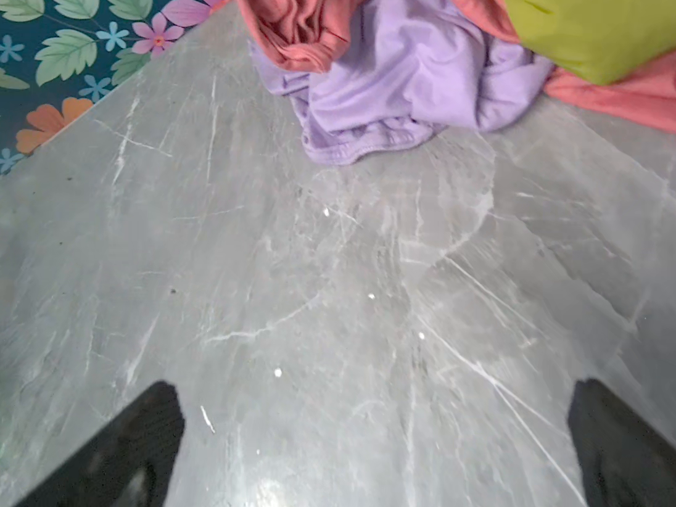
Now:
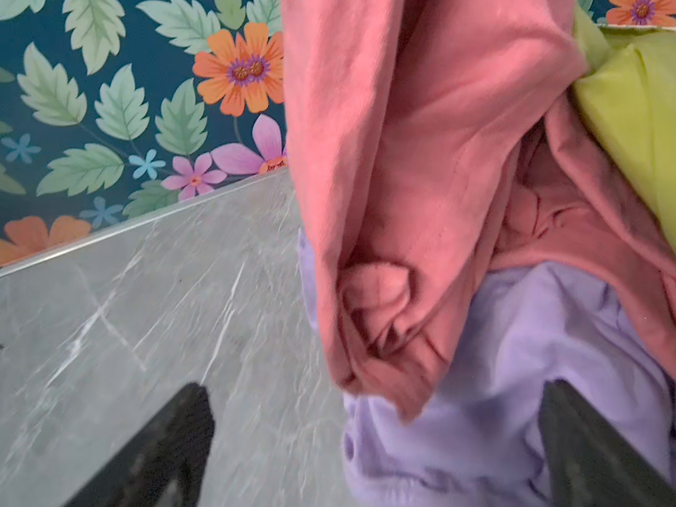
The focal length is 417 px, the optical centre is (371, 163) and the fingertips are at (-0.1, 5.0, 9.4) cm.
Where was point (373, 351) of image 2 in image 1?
[291, 43]
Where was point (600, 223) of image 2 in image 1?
out of view
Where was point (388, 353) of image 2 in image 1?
[301, 40]
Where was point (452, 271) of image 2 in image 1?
out of view
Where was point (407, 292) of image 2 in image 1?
out of view
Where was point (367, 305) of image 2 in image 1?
[276, 17]
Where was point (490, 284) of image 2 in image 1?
[368, 10]
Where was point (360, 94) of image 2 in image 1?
out of view
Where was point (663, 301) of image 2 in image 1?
out of view
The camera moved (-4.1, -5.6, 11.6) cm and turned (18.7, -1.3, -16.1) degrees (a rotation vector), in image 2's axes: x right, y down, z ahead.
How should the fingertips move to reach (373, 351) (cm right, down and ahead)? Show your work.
Same point in image 1: (291, 43)
Lens distortion: small, but non-square pixels can throw off triangulation
Depth: about 15.2 cm
Right of the camera: about 0.1 cm
Down from the camera: about 6.5 cm
From the fingertips = (right, down, depth) - fingertips = (0.1, 6.5, 15.2) - (-0.1, 5.0, 9.4) = (0.2, 1.5, 5.8) cm
Would the fingertips close on that exact spot? no
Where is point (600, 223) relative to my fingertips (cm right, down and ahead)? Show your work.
Same point in image 1: out of view, so can't triangulate
Depth: about 20.9 cm
Right of the camera: about 11.4 cm
Down from the camera: about 2.8 cm
From the fingertips = (right, down, depth) - fingertips = (11.4, 2.8, 20.9) - (-0.1, 5.0, 9.4) = (11.5, -2.2, 11.5) cm
Would the fingertips close on that exact spot? no
